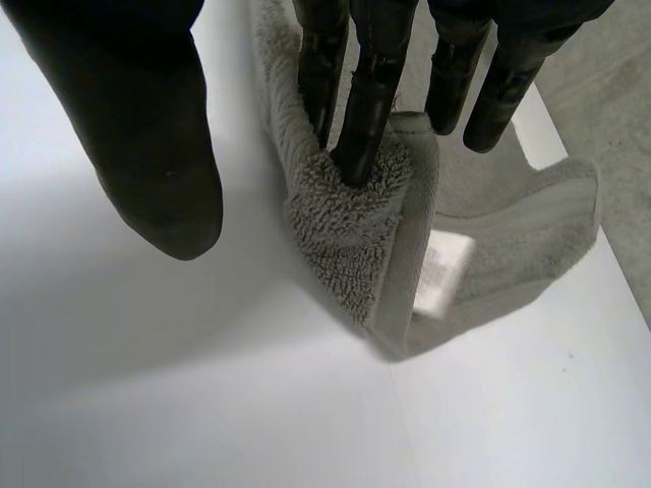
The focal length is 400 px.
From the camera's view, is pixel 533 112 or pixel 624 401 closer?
pixel 624 401

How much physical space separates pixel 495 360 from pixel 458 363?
0.043 meters

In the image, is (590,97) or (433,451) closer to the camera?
(433,451)

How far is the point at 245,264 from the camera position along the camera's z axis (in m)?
0.181

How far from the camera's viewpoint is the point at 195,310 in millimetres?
163

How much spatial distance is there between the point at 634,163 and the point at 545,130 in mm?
127

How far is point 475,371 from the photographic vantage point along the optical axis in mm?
248

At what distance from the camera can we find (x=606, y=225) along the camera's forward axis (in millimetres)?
595

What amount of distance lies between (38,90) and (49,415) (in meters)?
0.124

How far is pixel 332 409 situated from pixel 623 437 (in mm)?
352

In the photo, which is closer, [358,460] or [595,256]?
[358,460]

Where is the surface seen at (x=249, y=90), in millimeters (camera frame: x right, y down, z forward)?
(-40, -82, 219)

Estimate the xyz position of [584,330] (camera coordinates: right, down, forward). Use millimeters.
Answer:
(260, 89, 393)

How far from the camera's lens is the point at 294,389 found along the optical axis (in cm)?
17.3

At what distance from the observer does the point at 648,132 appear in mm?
558

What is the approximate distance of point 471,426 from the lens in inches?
9.03

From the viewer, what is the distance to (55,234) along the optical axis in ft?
0.477

